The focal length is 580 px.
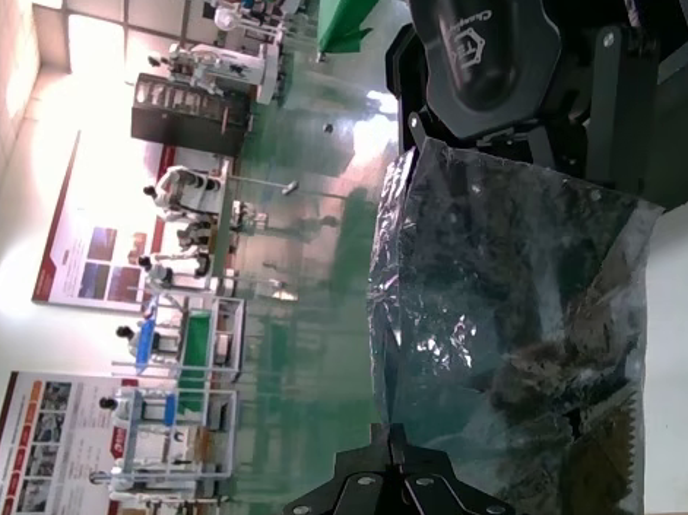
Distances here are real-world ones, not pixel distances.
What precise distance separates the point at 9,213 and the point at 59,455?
3.10m

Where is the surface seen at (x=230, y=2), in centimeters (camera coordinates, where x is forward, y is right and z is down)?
(604.2, -121.7, -273.3)

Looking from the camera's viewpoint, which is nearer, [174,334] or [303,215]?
[303,215]

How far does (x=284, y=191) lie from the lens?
5.71 meters

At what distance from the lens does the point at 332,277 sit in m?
3.95

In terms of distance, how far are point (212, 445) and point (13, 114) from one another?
16.397 feet

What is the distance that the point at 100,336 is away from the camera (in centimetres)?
739.3

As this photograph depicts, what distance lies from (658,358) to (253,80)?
20.563 ft

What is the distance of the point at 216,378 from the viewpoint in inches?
262.11

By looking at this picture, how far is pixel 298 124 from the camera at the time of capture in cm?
557.0

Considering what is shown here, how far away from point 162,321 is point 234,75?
2.96 m

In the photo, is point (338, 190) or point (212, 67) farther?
point (212, 67)

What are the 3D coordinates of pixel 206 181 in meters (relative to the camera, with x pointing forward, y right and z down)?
(4.834, -1.148, -0.640)

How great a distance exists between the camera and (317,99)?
5.01 metres

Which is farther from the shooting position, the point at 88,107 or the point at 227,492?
the point at 88,107

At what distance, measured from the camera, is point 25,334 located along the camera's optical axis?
7145 mm

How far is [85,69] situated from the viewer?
8.40m
